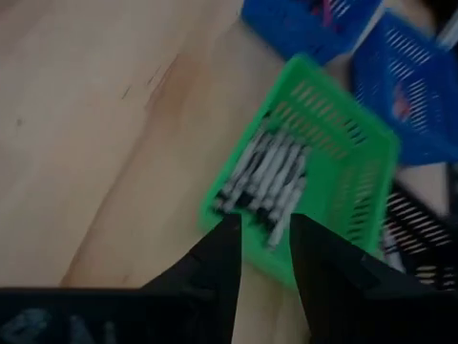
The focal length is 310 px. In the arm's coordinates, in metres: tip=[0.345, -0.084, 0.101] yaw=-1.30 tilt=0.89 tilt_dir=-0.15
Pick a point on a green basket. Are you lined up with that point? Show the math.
Green basket: at (353, 142)
Spot straight below the gripper: (179, 270)
Offset right in the picture ≈ 0.133 m
Offset up in the picture ≈ 0.109 m
Picture right, in the arm's axes = (cos(yaw), sin(yaw)) = (cos(-1.30), sin(-1.30)) = (0.267, -0.964)
Picture up, in the arm's axes = (-sin(yaw), cos(yaw)) = (0.964, 0.267)
Move = offset right * picture right + offset up * picture up = 0.133 * (0.267, -0.964) + 0.109 * (0.964, 0.267) = (0.141, -0.099) m
Goal = tip + move = (0.345, -0.084) + (0.141, -0.099) = (0.486, -0.183) m
Length of the move = sqrt(0.141^2 + (-0.099)^2) = 0.172 m
Lined up (within 0.02 m)? 0.172 >= 0.02, so no
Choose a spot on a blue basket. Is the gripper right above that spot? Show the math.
Blue basket: at (405, 71)
Spot straight below the gripper: (179, 270)
Offset right in the picture ≈ 0.258 m
Offset up in the picture ≈ 0.250 m
Picture right, in the arm's axes = (cos(yaw), sin(yaw)) = (cos(-1.30), sin(-1.30)) = (0.267, -0.964)
Picture up, in the arm's axes = (-sin(yaw), cos(yaw)) = (0.964, 0.267)
Move = offset right * picture right + offset up * picture up = 0.258 * (0.267, -0.964) + 0.250 * (0.964, 0.267) = (0.310, -0.182) m
Goal = tip + move = (0.345, -0.084) + (0.310, -0.182) = (0.655, -0.266) m
Length of the move = sqrt(0.310^2 + (-0.182)^2) = 0.359 m
Lined up (within 0.02 m)? 0.359 >= 0.02, so no
